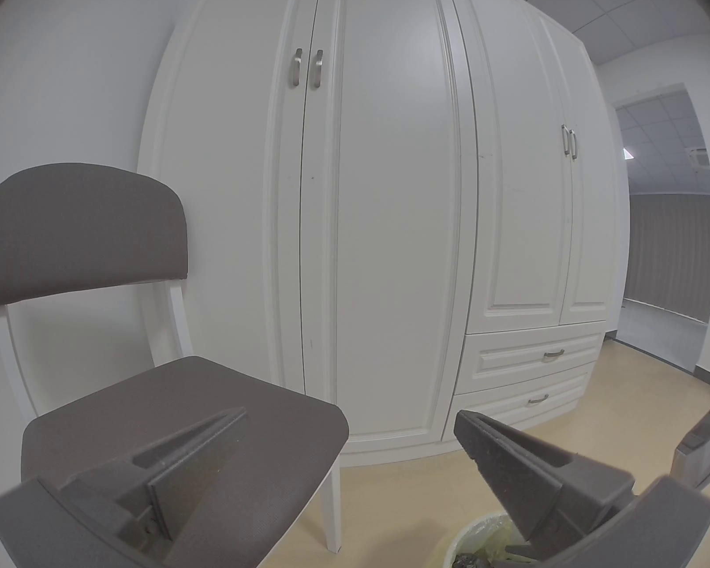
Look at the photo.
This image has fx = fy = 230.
How much farther pixel (460, 167) is than pixel (183, 206) from the camera: 6.7cm.
Measured from the camera, the closer of pixel (519, 119) and pixel (184, 214) is pixel (184, 214).
Pixel (382, 257) lies at roughly 47.7cm from the camera.
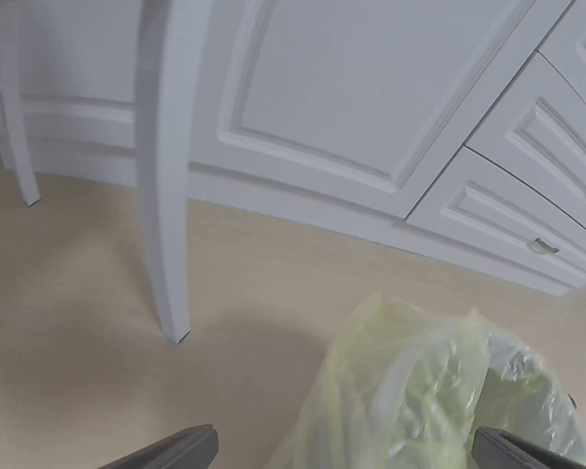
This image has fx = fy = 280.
Measured from the camera, the closer of pixel (521, 461) and pixel (553, 281) is pixel (521, 461).
Pixel (511, 345) lies at roughly 16.0cm from the camera.
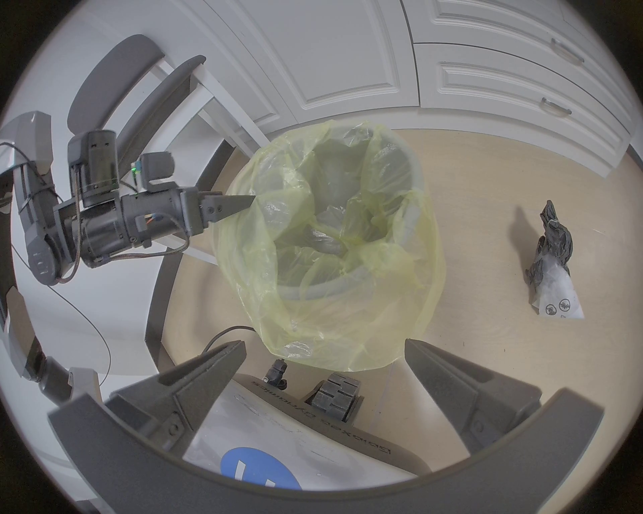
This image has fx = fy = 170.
Measured from the camera, the closer of pixel (364, 259) and pixel (439, 359) is pixel (439, 359).
Pixel (236, 345) lies at roughly 7.8cm from the camera.
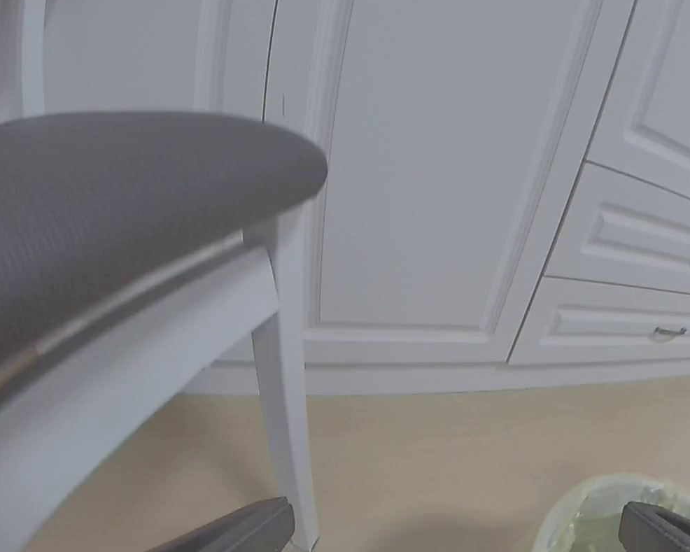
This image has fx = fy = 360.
Measured from the camera, the closer of pixel (523, 208) and pixel (642, 487) is pixel (642, 487).
Pixel (686, 499) lies at roughly 17.8cm from the camera.
